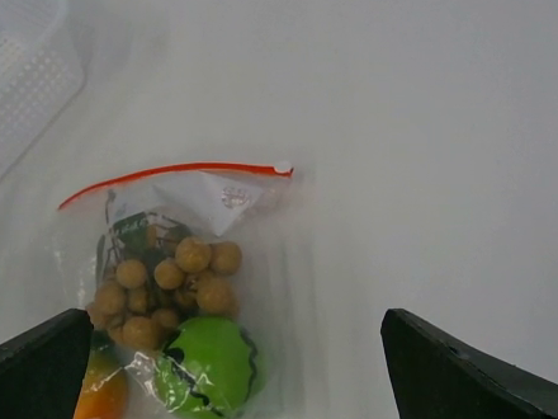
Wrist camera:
For the green ball at (209, 375), the width is 7 cm.
Measured from the camera, the farther of the red-orange zip strip at (256, 169) and the green ball at (209, 375) is the red-orange zip strip.
From the red-orange zip strip at (256, 169) to the green ball at (209, 375) it is 21 cm.
